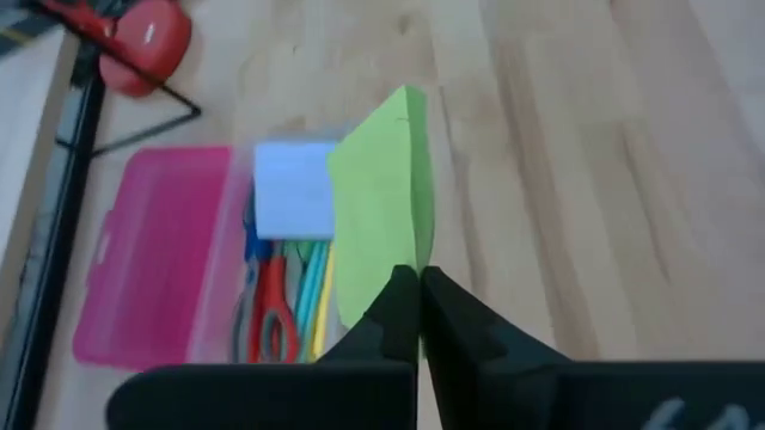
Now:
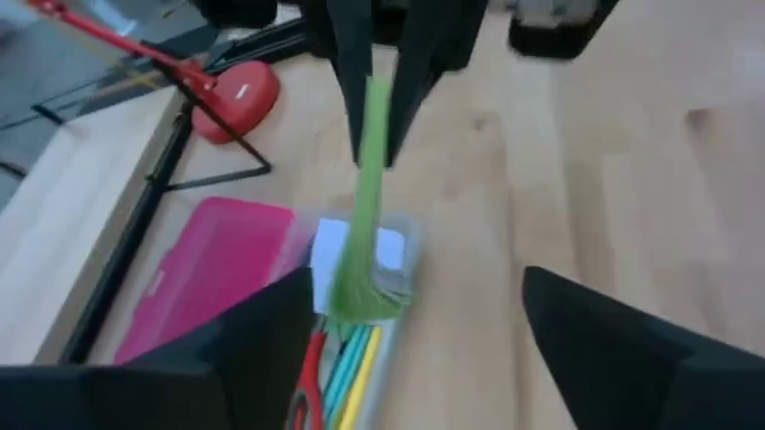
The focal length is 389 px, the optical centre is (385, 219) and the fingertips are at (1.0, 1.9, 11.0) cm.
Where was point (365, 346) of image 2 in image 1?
[325, 264]
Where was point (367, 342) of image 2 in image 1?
[327, 259]
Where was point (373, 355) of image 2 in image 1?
[335, 268]
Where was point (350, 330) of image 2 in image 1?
[308, 250]
